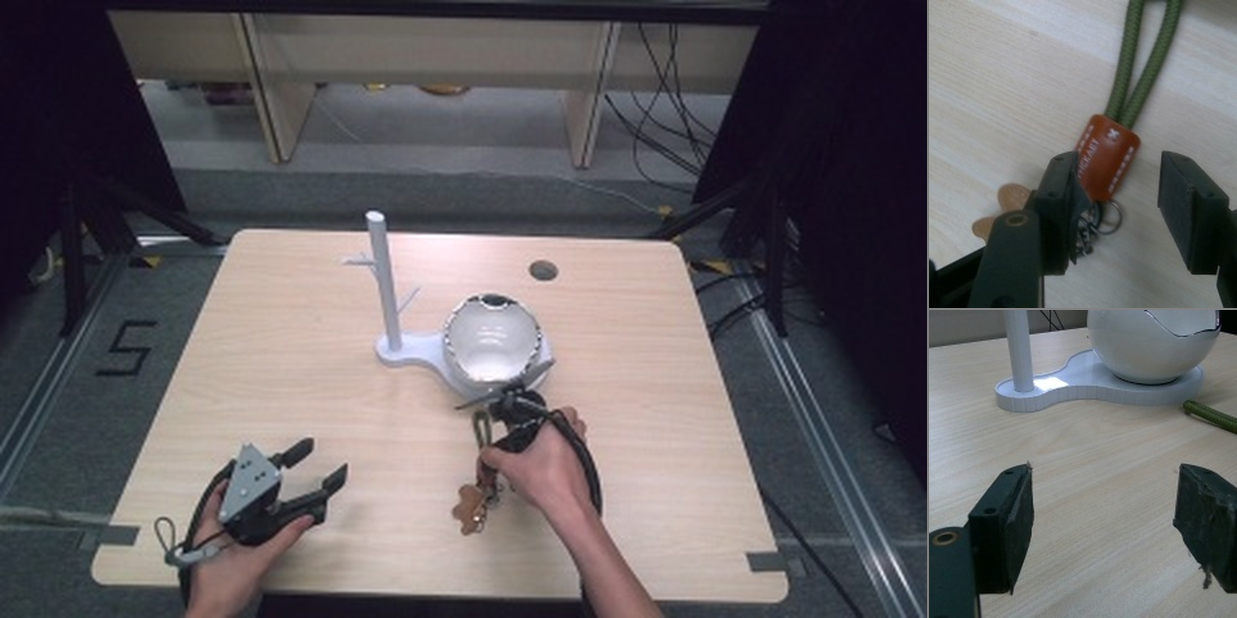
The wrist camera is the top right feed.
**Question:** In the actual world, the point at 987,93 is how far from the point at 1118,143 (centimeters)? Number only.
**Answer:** 7.4

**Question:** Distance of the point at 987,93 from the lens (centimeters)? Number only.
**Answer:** 14.6

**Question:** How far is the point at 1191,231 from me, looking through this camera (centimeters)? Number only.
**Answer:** 7.3

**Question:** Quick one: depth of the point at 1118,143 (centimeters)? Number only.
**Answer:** 12.2

